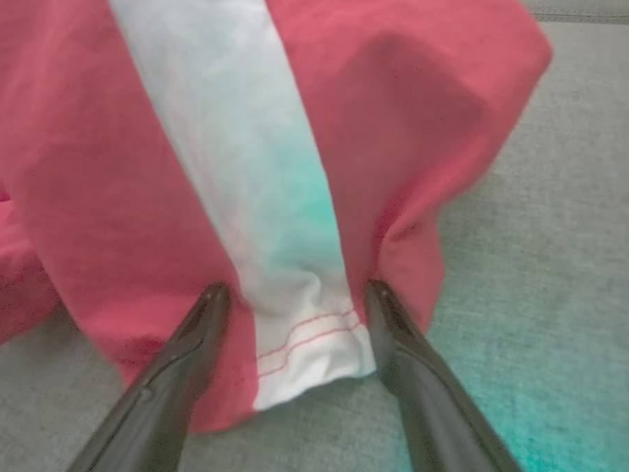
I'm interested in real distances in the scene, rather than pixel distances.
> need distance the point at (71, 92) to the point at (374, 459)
11.0 cm
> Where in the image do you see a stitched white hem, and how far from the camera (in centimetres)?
(312, 342), 8.5 cm
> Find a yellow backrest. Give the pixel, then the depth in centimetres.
I don't see a yellow backrest.
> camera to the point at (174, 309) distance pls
9.4 cm
